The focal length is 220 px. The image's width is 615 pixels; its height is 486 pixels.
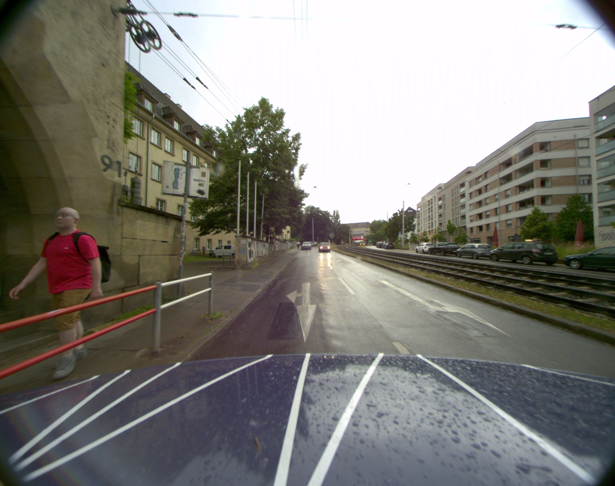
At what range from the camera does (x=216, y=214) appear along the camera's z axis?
1879 cm

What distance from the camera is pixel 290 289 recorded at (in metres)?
7.89

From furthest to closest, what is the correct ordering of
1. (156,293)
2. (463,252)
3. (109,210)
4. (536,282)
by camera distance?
(463,252) → (536,282) → (156,293) → (109,210)

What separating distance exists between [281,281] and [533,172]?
4798cm

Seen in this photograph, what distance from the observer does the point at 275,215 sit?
19813 millimetres

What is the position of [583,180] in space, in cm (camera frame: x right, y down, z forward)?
(4287, -1014, 3371)

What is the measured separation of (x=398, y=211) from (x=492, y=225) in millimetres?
19046

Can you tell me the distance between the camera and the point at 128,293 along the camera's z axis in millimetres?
4223

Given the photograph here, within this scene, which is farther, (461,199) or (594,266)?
(461,199)

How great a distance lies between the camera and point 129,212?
13.6 ft

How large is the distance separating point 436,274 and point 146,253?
1119 centimetres

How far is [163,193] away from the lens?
5512mm

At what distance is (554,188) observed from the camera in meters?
34.3

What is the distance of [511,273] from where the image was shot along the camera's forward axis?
36.8 feet

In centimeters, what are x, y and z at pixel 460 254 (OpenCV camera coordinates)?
(1592, 91, 2259)

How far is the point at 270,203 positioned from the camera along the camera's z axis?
65.6 feet

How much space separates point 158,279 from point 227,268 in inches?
341

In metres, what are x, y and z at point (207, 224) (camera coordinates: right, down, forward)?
(-9.08, -1.90, 19.45)

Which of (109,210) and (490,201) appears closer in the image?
(109,210)

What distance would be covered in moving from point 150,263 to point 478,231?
63800mm

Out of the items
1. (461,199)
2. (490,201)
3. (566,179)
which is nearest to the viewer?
(566,179)

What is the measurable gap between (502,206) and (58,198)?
191 ft

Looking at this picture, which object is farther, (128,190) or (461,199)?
(461,199)
